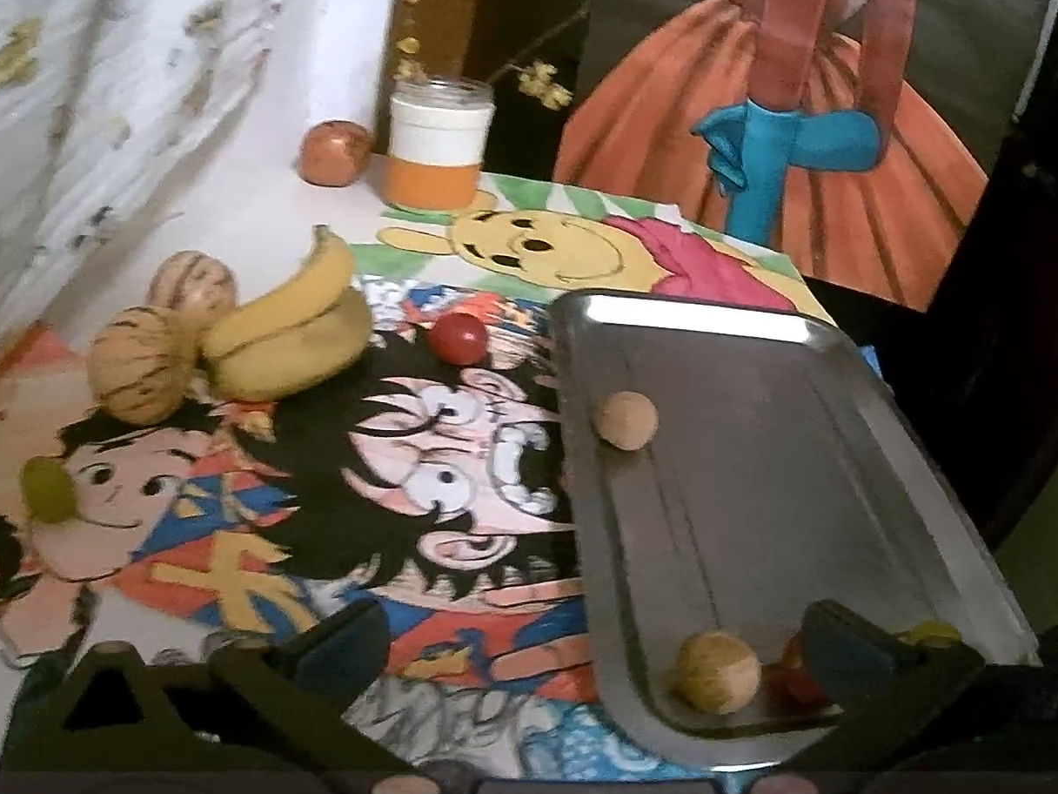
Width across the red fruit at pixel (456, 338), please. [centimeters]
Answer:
Around 3.1 cm.
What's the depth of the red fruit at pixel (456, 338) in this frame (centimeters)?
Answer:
Around 32.3 cm.
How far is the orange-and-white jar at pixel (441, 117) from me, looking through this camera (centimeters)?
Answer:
Around 44.3 cm.
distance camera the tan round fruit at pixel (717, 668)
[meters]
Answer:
Around 0.196 m.
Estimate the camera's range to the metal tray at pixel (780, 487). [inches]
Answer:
Around 12.2 in.
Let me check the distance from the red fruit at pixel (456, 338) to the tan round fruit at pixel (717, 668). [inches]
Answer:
Around 8.3 in.
